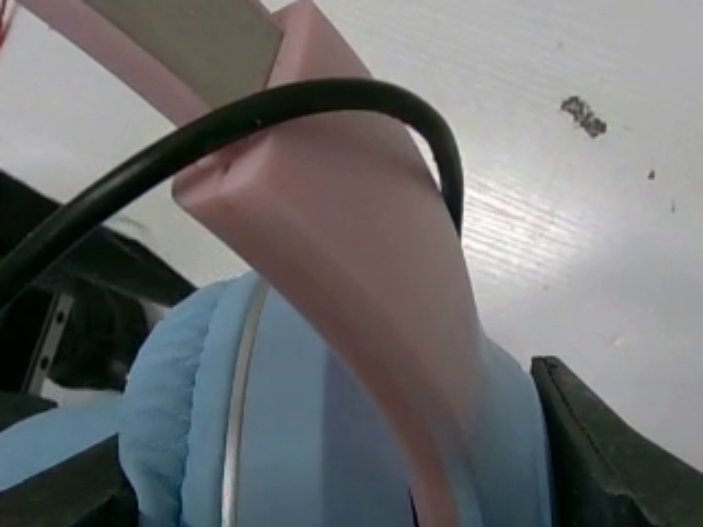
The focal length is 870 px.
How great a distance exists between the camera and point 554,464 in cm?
11.5

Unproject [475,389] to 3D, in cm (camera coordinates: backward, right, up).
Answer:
(-9.9, 1.4, -1.5)

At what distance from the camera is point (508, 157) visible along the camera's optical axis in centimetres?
47.7

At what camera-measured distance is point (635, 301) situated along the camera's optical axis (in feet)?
1.468

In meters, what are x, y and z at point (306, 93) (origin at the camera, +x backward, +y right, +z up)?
(-0.082, -0.004, 0.016)

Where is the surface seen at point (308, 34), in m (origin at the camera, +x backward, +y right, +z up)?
(-0.087, -0.004, 0.023)

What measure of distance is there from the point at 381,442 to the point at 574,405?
32mm

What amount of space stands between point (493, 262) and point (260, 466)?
0.396m

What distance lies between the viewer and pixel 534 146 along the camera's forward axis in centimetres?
47.2

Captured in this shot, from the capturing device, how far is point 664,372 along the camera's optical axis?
1.444 feet

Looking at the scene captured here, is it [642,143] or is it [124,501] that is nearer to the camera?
[124,501]

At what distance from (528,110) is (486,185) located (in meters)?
0.048

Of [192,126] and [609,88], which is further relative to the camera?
[609,88]

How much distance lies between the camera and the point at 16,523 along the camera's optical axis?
0.080 metres

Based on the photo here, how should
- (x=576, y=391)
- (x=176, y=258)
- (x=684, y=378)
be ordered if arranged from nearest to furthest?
1. (x=576, y=391)
2. (x=684, y=378)
3. (x=176, y=258)

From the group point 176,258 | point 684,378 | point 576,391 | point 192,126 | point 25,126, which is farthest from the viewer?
point 25,126

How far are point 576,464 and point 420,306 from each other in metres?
0.028

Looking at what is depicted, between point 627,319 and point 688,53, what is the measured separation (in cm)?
14.5

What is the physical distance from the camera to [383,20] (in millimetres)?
509

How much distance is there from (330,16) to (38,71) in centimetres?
21.5

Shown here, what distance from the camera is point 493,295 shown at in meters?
0.476

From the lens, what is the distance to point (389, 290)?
88 mm
